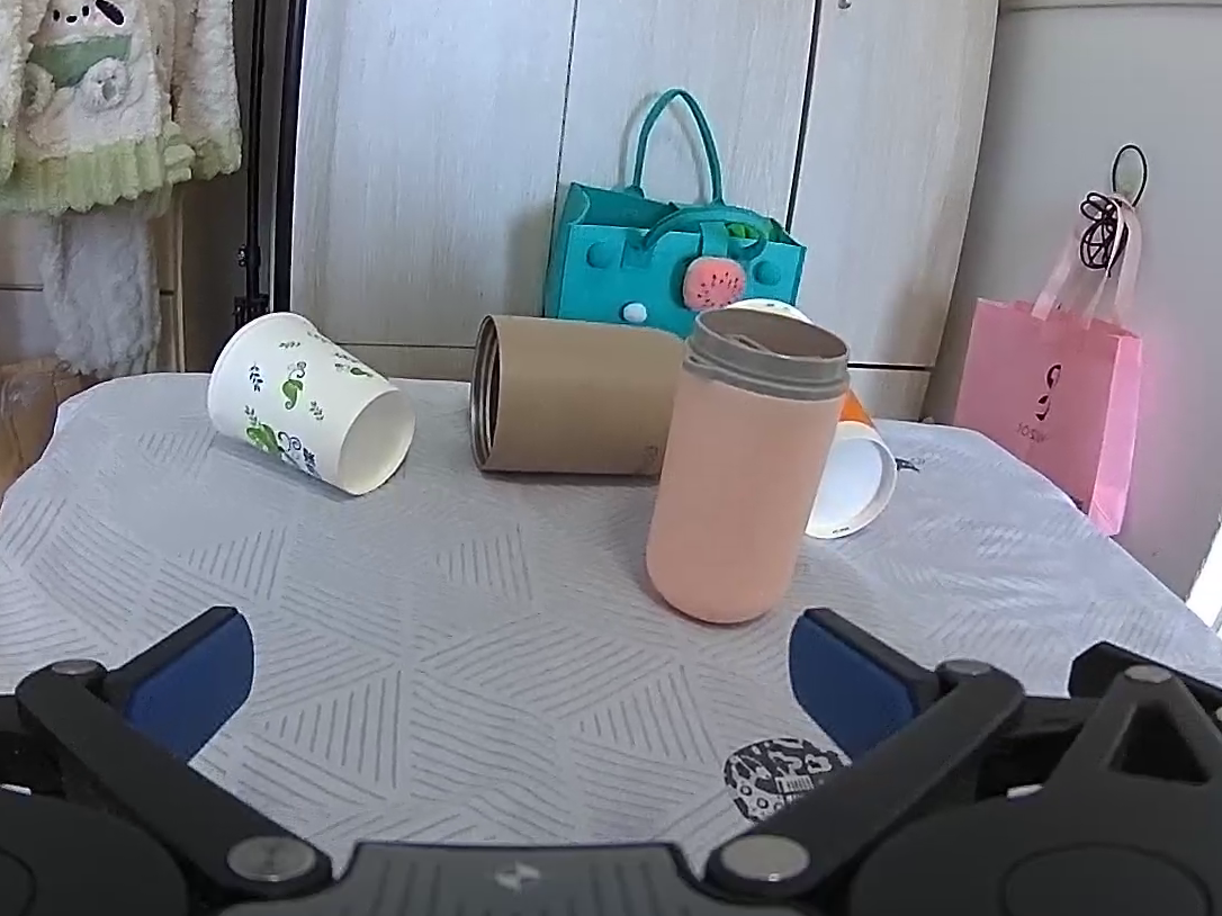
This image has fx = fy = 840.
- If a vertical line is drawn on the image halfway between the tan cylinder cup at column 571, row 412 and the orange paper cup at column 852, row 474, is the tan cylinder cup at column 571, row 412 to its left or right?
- Left.
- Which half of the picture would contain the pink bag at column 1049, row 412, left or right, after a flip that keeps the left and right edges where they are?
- Right.
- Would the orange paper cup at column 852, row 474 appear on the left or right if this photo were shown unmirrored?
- Right.
